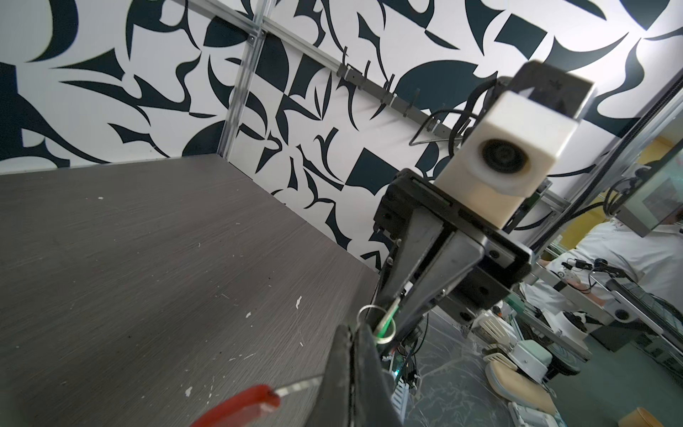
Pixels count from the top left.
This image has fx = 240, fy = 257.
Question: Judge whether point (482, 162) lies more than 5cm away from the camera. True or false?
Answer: True.

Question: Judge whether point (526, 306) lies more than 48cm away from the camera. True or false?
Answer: True.

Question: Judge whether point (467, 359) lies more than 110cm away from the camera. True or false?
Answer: False.

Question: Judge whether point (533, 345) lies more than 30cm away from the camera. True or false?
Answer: True.

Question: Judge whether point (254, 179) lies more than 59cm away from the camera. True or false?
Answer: True.

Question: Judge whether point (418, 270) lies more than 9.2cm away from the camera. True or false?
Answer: True.

